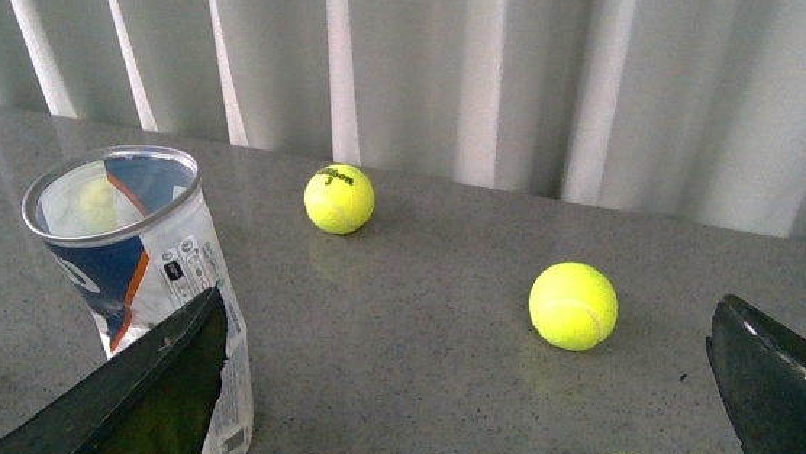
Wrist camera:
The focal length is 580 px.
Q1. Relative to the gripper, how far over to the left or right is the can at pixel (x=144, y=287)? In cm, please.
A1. Left 12.9cm.

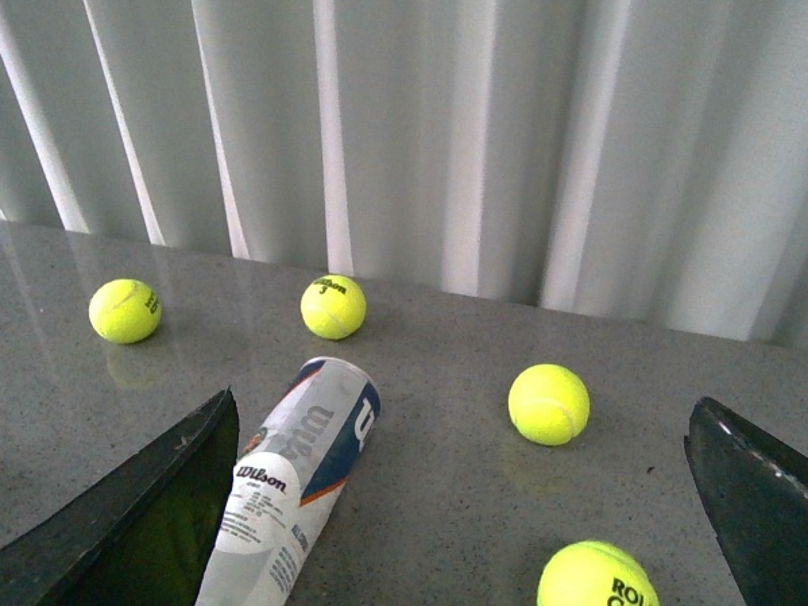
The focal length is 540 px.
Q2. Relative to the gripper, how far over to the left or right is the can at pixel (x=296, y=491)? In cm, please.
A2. Left 8.1cm.

